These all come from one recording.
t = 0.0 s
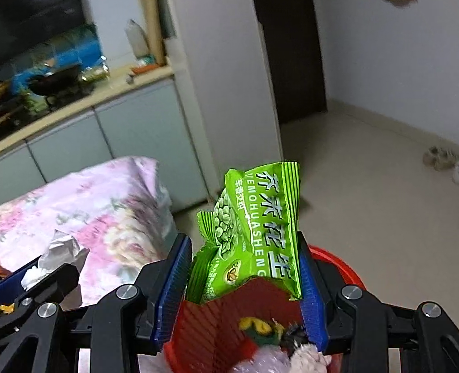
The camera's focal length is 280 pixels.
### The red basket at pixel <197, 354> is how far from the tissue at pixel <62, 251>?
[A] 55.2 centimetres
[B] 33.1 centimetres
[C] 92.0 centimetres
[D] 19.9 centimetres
[D] 19.9 centimetres

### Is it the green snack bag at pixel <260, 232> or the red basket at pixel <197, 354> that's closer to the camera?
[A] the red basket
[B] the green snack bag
[B] the green snack bag

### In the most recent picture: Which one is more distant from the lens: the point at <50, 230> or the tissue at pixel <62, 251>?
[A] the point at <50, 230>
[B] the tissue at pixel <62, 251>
[A] the point at <50, 230>

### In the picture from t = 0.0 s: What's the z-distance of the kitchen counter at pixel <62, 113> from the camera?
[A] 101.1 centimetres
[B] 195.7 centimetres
[A] 101.1 centimetres

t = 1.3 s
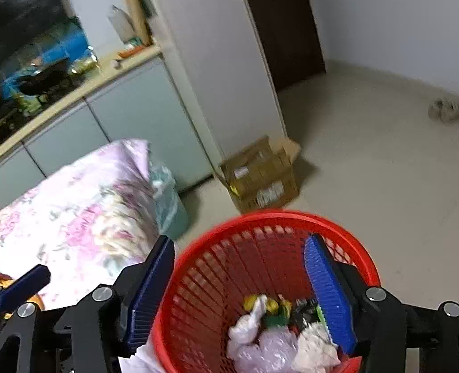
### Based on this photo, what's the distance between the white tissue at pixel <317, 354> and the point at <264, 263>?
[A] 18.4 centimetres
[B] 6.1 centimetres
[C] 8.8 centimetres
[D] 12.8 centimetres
[D] 12.8 centimetres

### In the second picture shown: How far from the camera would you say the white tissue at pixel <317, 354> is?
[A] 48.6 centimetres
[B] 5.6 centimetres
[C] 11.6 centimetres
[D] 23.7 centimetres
[D] 23.7 centimetres

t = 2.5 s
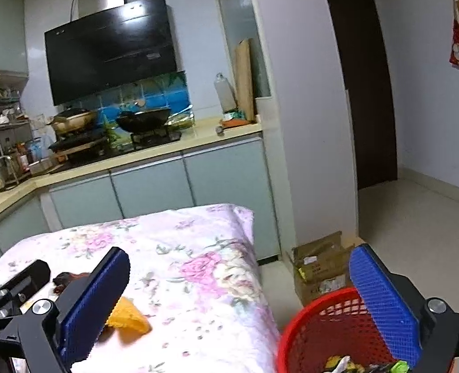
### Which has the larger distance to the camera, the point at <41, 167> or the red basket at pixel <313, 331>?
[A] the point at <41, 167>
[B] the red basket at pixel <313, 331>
[A] the point at <41, 167>

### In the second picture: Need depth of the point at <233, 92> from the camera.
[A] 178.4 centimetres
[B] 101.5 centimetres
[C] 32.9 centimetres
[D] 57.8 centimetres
[B] 101.5 centimetres

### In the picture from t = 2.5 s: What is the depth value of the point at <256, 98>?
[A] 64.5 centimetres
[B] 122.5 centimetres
[B] 122.5 centimetres

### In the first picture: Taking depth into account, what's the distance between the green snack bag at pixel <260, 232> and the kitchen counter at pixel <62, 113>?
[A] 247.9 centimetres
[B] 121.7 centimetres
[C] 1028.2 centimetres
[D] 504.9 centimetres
[B] 121.7 centimetres

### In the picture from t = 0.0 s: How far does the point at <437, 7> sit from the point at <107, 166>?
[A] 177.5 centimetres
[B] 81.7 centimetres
[A] 177.5 centimetres

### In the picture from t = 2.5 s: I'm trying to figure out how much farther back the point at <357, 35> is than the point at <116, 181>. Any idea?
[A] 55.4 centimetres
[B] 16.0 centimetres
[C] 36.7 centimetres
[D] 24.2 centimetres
[A] 55.4 centimetres

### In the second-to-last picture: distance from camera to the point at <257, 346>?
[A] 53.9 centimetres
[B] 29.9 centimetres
[B] 29.9 centimetres

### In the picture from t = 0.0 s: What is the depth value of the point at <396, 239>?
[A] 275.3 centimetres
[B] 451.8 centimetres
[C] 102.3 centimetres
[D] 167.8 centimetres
[C] 102.3 centimetres

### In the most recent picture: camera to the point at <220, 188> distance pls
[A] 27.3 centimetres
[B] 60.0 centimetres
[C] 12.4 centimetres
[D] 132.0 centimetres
[D] 132.0 centimetres

